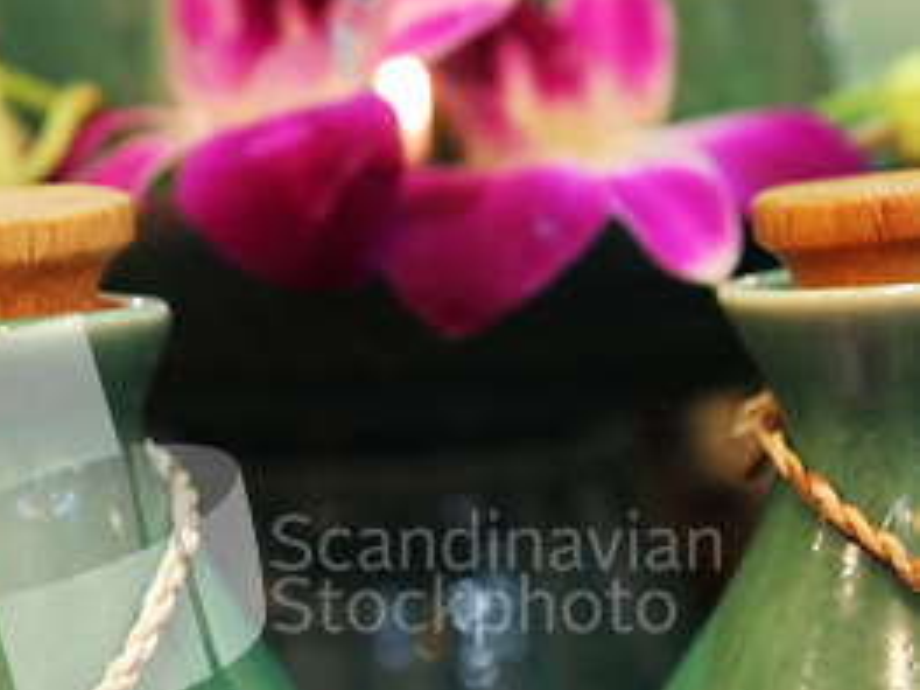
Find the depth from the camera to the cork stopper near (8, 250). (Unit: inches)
9.5
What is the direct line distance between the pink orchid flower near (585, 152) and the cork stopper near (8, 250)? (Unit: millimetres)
90
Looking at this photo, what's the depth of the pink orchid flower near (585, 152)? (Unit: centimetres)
30.6
